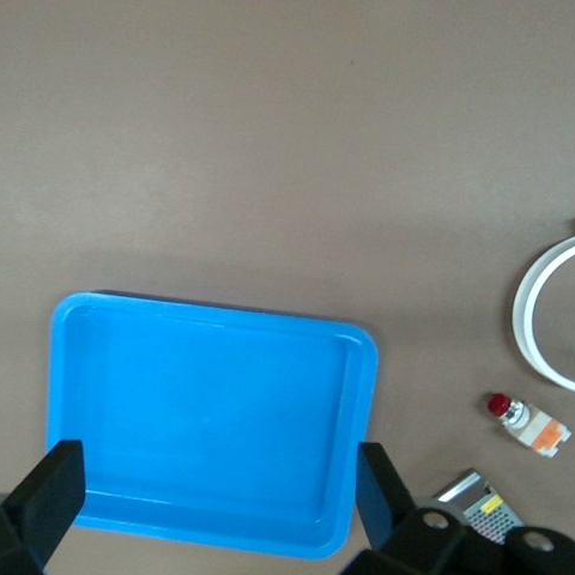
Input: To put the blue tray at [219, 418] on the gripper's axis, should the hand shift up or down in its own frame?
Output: down
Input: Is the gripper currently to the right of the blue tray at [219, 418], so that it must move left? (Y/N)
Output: Y
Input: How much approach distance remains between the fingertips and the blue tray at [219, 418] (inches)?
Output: approximately 13.3 in
